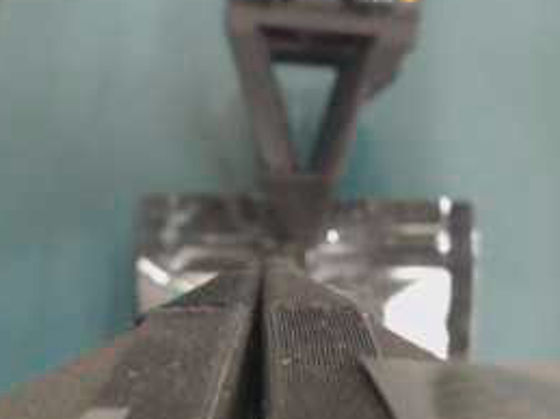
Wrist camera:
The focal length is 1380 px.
> Depth to the point at <522, 141>, please. (in meters)
0.522
> What's the distance from my viewpoint to the point at <409, 70> in meters?
0.553
> How far are the point at <5, 167> and the point at <522, 141> from each other in meters?
0.195
> For this image, determine the depth of the point at <502, 234>. (in meters)
0.486
